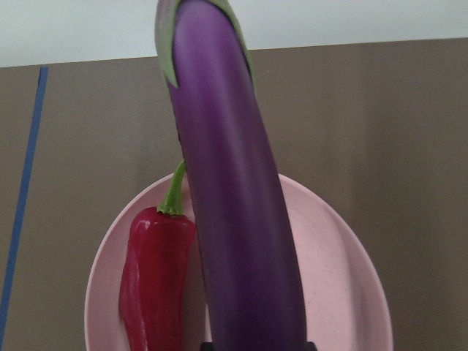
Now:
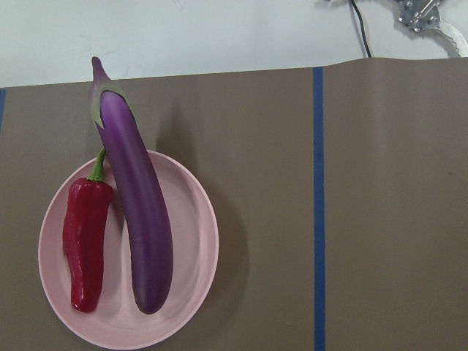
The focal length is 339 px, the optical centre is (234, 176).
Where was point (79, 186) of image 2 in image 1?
[145, 222]
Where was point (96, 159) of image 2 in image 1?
[172, 176]
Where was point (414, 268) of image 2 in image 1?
out of view
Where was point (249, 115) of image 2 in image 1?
[427, 115]
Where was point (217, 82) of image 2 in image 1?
[367, 58]
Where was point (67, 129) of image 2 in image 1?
[128, 125]
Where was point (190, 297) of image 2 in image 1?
out of view
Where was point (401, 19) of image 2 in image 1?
out of view
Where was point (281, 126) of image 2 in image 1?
out of view
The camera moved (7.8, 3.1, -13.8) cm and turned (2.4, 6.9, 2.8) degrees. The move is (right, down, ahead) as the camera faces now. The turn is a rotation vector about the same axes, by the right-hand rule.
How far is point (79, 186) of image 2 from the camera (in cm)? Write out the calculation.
Same point in image 1: (145, 222)
Lens distortion: small
Without the rotation = (145, 222) rotated by (-2.4, -6.9, -2.8) degrees = (102, 244)
Shift in y = 244 - 186 = 58 px
Pixels from centre = 244 - 176 = 68 px
Depth = (focal length * move down - pixels from centre * move ahead) / shift = (339 * 3.1 - 68 * (-13.8)) / 58 = (1050.9 - (-938.4)) / 58 = 1989.3 / 58 = 34.3 cm
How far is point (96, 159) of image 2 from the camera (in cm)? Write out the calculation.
Same point in image 1: (172, 176)
Lens distortion: small
Without the rotation = (172, 176) rotated by (-2.4, -6.9, -2.8) degrees = (129, 195)
Shift in y = 195 - 159 = 36 px
Pixels from centre = 195 - 176 = 19 px
Depth = (focal length * move down - pixels from centre * move ahead) / shift = (339 * 3.1 - 19 * (-13.8)) / 36 = (1050.9 - (-262.2)) / 36 = 1313.1 / 36 = 36.5 cm
